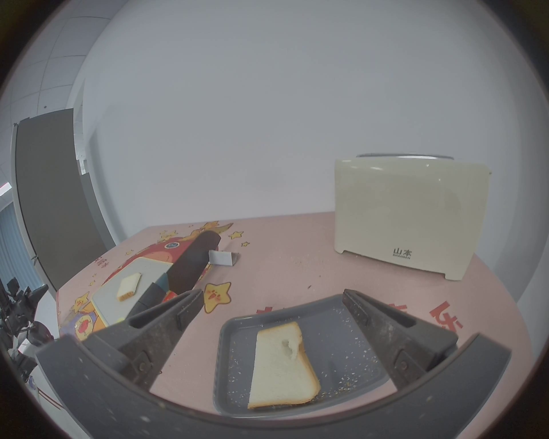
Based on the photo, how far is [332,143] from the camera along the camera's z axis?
388mm

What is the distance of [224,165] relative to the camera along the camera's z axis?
19.29 inches

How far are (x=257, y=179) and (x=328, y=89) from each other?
37.3 cm

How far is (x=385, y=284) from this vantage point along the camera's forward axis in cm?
19.2

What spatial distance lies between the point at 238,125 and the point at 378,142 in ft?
1.47

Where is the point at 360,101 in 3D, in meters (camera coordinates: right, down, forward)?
(0.264, -0.362, 0.335)

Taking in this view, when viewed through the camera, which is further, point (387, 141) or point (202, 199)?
point (202, 199)

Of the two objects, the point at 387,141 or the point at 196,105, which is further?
the point at 196,105

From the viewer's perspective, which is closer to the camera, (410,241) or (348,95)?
(410,241)

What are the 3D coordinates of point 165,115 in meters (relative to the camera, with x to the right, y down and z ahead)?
(-0.510, -0.494, 0.511)

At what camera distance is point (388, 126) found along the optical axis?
0.33 m

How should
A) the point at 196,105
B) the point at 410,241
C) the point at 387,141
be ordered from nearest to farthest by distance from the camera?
the point at 410,241, the point at 387,141, the point at 196,105

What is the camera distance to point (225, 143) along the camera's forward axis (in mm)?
472

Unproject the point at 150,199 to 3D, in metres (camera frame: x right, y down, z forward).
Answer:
(-0.639, -0.104, 0.632)

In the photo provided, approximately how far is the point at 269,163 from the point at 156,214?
633 mm

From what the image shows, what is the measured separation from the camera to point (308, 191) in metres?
0.43

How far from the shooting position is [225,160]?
0.49 meters

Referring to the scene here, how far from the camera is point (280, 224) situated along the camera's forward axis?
1.488 feet

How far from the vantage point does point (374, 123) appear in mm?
339

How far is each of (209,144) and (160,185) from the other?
0.34 metres

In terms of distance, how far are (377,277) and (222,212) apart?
497 millimetres

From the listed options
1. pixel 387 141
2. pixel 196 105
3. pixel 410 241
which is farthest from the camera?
pixel 196 105

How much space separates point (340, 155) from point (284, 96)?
0.26m
